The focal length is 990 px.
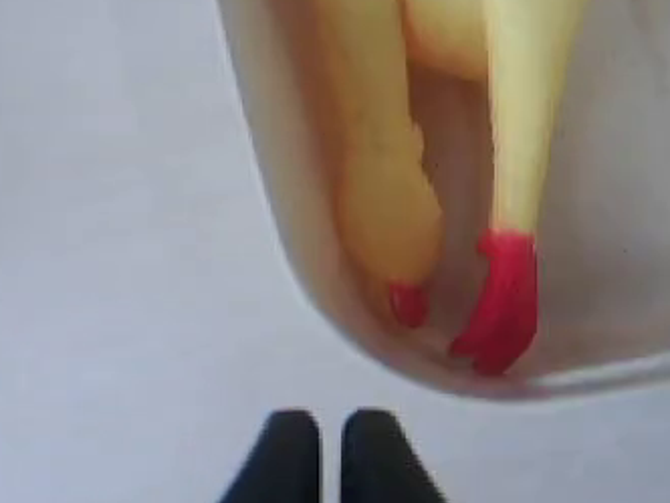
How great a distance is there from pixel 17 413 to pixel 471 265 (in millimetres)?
177

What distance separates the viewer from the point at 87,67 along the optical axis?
1.268 feet

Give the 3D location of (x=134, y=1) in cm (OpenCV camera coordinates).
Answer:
(-7.9, -9.9, 38.8)

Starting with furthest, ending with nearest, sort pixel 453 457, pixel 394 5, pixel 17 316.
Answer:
pixel 17 316 > pixel 453 457 > pixel 394 5

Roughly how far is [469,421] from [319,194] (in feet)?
0.374

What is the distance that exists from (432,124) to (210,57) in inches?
3.56

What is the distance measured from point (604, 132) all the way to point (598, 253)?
0.145 ft

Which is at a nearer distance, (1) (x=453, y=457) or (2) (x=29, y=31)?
(1) (x=453, y=457)

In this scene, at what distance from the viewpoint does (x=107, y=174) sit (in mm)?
380

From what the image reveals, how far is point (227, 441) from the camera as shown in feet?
1.187

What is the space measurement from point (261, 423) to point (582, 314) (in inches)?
4.76

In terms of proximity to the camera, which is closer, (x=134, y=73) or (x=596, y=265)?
(x=596, y=265)

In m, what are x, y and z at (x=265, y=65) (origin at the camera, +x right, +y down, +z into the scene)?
(-0.018, -0.049, 0.258)

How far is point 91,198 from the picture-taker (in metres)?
0.379

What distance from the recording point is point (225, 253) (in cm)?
37.0

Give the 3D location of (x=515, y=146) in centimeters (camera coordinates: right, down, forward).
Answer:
(5.2, -3.0, 28.6)

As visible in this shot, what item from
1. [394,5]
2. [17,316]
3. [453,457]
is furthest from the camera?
[17,316]

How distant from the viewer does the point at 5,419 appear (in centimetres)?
37.2

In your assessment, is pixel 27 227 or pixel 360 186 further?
pixel 27 227

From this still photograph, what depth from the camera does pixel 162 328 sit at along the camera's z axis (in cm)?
37.0

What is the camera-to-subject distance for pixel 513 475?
1.145 ft

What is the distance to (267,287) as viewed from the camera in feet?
1.207

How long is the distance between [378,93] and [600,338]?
12.0cm
